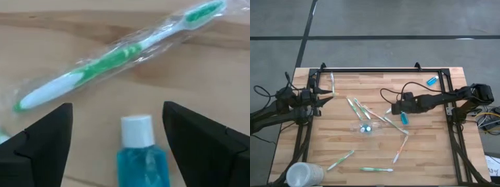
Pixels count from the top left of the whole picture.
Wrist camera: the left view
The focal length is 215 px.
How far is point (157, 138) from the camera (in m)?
0.16
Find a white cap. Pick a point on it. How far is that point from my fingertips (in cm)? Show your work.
Where the fingertips would meet: at (122, 113), depth ~ 10.9 cm
White cap: at (137, 132), depth ~ 15.1 cm
Forward = object depth - fingertip depth = 15.1 - 10.9 = 4.2 cm
Right of the fingertips ~ 1.5 cm
Down from the fingertips ~ 2.1 cm
Straight-line distance = sqrt(forward**2 + right**2 + down**2) = sqrt(4.2**2 + 1.5**2 + 2.1**2) = 4.9 cm
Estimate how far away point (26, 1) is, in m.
0.20
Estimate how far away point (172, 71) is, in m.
0.17
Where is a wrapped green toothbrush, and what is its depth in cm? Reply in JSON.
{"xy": [119, 60], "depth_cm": 16.8}
